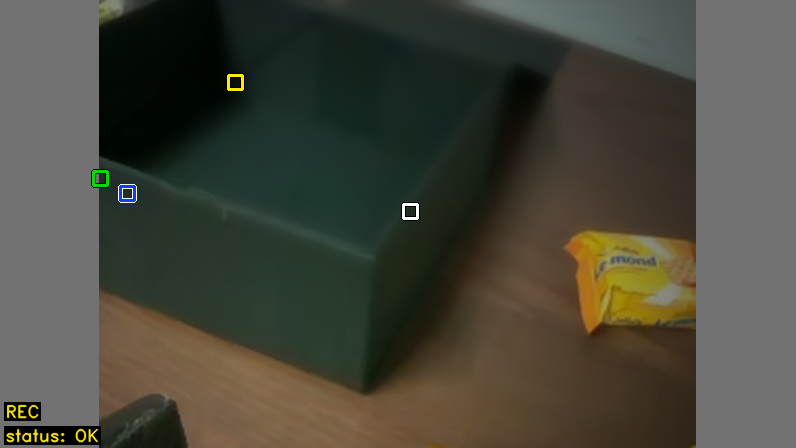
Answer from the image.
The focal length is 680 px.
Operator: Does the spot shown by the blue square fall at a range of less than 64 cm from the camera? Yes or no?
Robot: Yes.
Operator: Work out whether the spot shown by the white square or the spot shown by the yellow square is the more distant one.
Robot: The spot shown by the yellow square.
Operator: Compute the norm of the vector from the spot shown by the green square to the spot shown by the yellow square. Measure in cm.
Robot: 19.6 cm.
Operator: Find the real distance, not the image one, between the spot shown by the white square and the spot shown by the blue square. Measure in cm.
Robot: 10.8 cm.
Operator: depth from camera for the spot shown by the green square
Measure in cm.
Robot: 27.8 cm.
